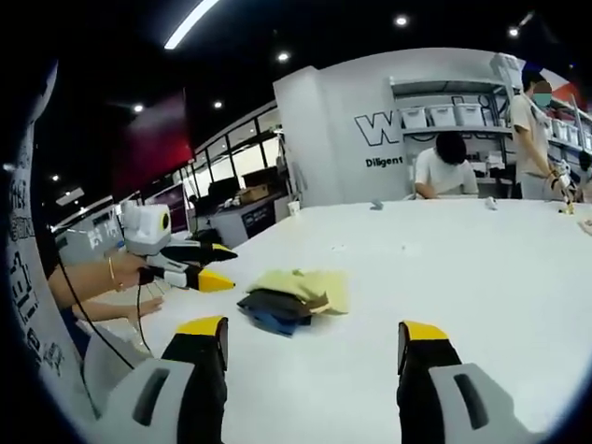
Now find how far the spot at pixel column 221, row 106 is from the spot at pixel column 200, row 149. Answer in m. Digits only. 2.32
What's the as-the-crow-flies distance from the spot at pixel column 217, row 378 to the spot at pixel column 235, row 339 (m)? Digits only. 0.33
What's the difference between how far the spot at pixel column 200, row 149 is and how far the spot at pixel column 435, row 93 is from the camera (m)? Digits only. 3.34
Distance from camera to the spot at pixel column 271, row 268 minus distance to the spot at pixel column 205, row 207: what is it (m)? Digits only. -2.30
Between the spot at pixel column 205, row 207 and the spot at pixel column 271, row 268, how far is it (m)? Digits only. 2.69
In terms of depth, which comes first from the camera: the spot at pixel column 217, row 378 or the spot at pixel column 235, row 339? spot at pixel column 217, row 378
